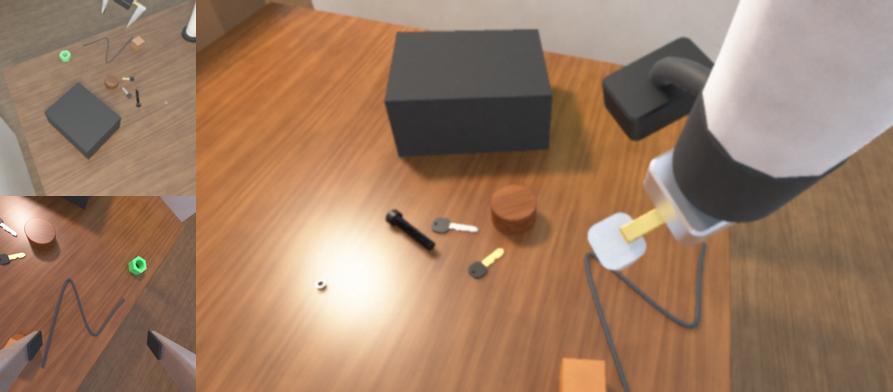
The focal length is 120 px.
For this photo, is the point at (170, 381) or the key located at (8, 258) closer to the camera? The key located at (8, 258)
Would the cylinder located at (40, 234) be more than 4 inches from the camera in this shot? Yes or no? Yes
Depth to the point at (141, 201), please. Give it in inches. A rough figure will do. Approx. 14 inches
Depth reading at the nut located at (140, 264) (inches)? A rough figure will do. Approx. 13 inches
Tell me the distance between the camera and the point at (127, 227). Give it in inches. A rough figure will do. Approx. 13 inches
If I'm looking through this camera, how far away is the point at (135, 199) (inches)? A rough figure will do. Approx. 14 inches
